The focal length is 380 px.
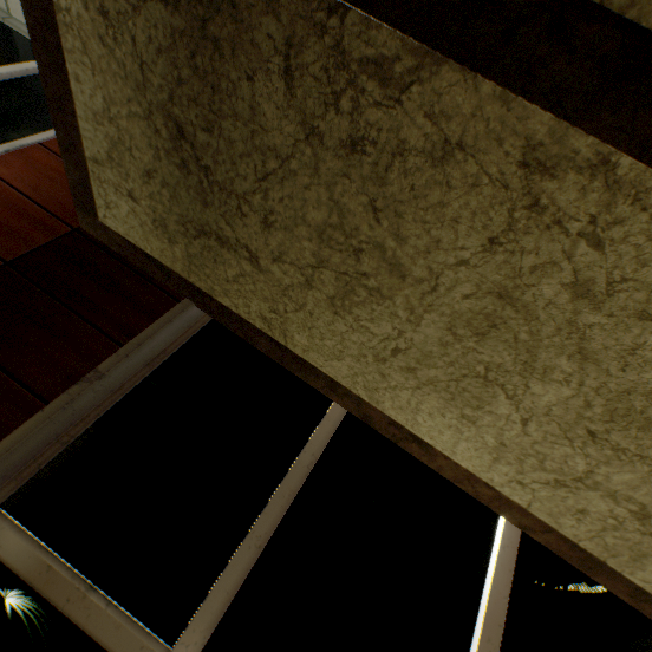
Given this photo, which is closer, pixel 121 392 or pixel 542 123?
pixel 542 123

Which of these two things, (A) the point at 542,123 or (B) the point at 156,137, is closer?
(A) the point at 542,123

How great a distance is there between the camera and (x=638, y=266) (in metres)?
1.23

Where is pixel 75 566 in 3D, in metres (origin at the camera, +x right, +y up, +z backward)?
(-1.22, -1.17, -1.73)

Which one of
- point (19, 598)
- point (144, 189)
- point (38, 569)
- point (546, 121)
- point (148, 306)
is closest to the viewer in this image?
point (546, 121)

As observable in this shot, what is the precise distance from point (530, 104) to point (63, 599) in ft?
8.70

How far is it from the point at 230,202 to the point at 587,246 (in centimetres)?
151

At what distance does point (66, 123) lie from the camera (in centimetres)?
215

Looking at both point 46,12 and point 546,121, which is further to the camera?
point 46,12

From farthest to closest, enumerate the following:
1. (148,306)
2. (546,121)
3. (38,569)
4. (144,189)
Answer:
(148,306) > (144,189) > (38,569) > (546,121)

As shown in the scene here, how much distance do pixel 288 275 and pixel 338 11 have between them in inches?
42.9

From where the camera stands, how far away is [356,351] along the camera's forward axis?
2.11m

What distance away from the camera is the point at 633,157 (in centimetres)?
109

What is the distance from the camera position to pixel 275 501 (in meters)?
2.14

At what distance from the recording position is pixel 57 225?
8.91 ft

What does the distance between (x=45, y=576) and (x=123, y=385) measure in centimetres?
103

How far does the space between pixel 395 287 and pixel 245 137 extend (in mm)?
914

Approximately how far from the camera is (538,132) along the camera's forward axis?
1158mm

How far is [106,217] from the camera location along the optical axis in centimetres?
252

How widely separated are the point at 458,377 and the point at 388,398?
1.62 ft

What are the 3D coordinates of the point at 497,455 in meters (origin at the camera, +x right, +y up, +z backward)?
(0.93, -0.71, -2.06)

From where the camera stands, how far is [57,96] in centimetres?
205

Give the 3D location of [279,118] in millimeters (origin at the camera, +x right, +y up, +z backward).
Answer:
(-185, 807, -1518)
